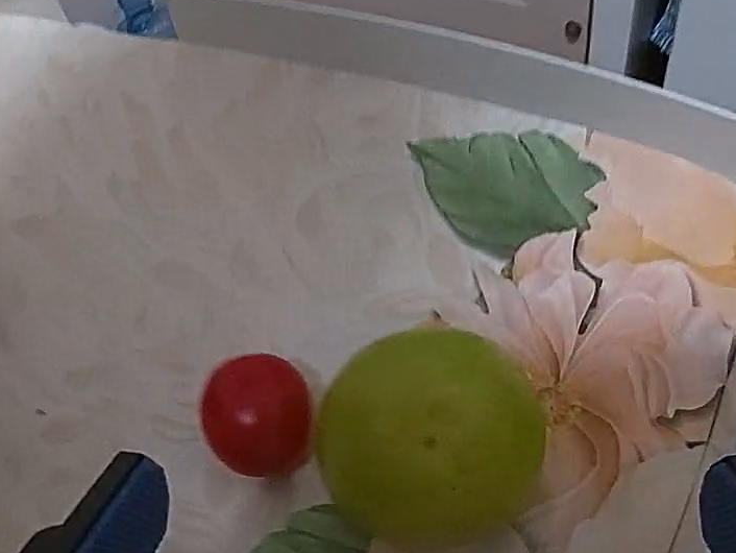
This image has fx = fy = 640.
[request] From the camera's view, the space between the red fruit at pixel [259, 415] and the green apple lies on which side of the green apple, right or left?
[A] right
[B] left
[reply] B
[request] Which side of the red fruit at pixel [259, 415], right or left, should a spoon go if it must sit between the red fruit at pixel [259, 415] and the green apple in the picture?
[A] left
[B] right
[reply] B
